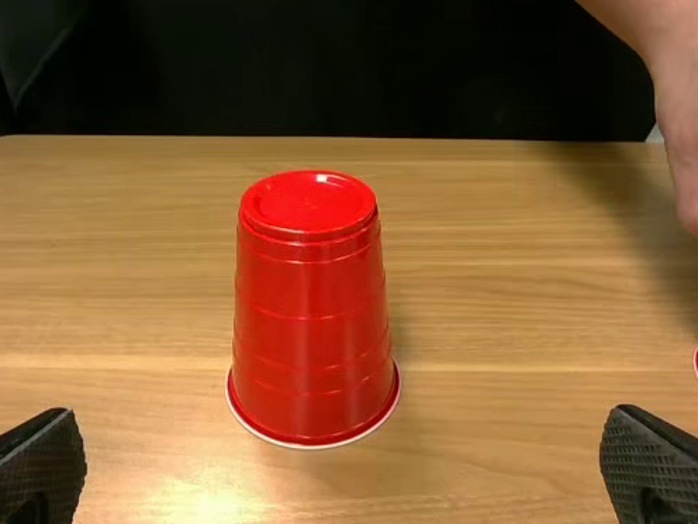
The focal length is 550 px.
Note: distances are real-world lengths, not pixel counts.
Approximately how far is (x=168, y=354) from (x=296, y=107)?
41.1 cm

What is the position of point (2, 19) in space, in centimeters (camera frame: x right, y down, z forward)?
(-39.5, -27.7, 60.6)

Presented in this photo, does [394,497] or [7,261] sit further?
[7,261]

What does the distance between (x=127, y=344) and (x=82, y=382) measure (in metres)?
0.04

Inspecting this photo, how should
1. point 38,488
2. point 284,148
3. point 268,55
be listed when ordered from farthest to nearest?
point 268,55 > point 284,148 > point 38,488

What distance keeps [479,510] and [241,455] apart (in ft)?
0.37

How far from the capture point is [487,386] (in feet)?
1.01

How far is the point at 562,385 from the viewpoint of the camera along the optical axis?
0.31 metres

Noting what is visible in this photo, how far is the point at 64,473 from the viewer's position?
0.07 metres

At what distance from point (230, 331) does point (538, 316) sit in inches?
7.81

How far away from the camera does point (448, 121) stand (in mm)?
661

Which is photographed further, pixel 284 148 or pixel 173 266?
pixel 284 148

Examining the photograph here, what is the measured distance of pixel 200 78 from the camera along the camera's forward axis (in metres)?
0.64

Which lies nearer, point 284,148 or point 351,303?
point 351,303

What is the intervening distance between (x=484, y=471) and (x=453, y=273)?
164 mm

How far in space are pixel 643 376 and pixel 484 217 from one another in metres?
0.19

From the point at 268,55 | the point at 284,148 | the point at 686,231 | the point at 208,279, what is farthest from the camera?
the point at 268,55

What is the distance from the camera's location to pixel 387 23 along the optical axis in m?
0.60

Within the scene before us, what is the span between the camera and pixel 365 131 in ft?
2.20

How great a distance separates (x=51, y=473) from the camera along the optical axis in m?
0.07

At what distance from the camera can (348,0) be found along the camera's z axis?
1.952 feet

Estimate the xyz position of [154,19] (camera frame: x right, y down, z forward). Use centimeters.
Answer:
(-21.9, -27.3, 60.5)

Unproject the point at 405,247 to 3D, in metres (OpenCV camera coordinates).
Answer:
(0.044, -0.012, 0.428)
